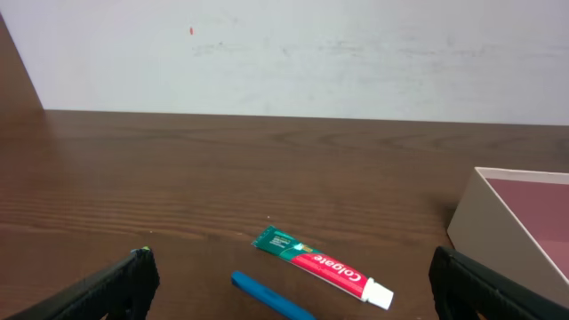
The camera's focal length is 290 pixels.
Q: What's the spatial distance between the spot at <301, 91> and the spot at <124, 281> in m? Just the number.
A: 0.544
Q: Which one is closer up, the spot at <52, 52> or the spot at <124, 281>?
A: spot at <124, 281>
Q: dist the spot at <434, 37> to the spot at <244, 115> in m? Just the number.
A: 0.393
Q: Could you estimate how far the spot at <434, 37> is from the camera in m? Just the number.
A: 0.525
Q: What is the true 3D distance from the spot at <52, 52> to the spot at <12, 132> in m? Just the number.
A: 0.169
Q: How far into the scene is the spot at <244, 115>, counting from the camera in m? Just the number.
A: 0.620
Q: What distance is the spot at <301, 91> from the camera at in m? Just the number.
A: 0.587
